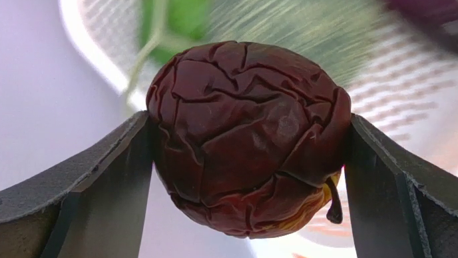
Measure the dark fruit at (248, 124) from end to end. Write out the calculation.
True span ≈ 5.7 cm
Opposite edges: (248, 42), (248, 237)
Apparent span = 237 - 42 = 195 px
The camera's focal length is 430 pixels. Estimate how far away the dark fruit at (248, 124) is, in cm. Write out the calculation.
Distance = focal length × true span / apparent span = 430 × 5.7 / 195 = 12.6 cm
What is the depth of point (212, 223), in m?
0.12
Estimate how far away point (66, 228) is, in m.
0.07
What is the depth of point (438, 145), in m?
0.33
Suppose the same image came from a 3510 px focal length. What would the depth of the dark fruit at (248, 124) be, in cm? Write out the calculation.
Distance = focal length × true span / apparent span = 3510 × 5.7 / 195 = 102.6 cm
